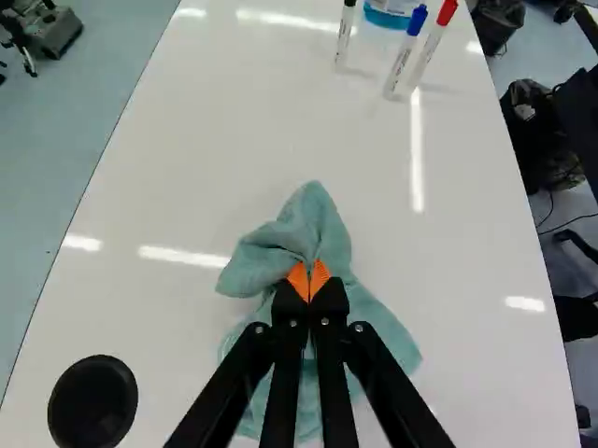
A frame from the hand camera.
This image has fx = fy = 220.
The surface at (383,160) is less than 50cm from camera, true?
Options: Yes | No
Yes
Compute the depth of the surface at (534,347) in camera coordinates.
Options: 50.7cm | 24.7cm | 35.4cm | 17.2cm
24.7cm
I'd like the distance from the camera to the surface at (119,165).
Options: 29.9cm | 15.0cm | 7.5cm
29.9cm
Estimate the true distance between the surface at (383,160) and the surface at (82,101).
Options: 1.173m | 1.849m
1.849m
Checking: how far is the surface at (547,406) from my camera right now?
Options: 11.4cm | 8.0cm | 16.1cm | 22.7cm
22.7cm
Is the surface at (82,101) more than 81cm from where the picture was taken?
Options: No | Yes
Yes
